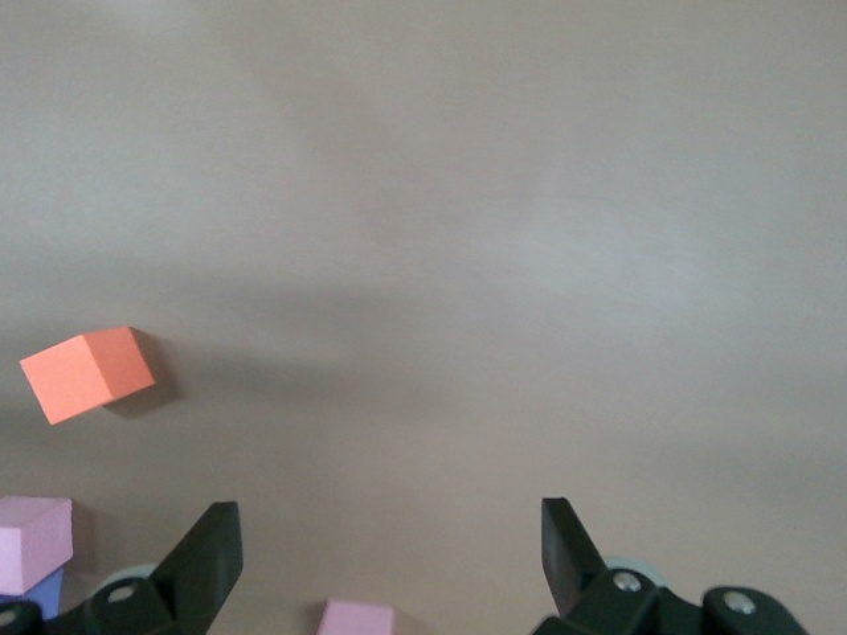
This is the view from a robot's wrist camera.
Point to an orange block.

x=88, y=373

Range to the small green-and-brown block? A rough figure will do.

Small green-and-brown block not visible

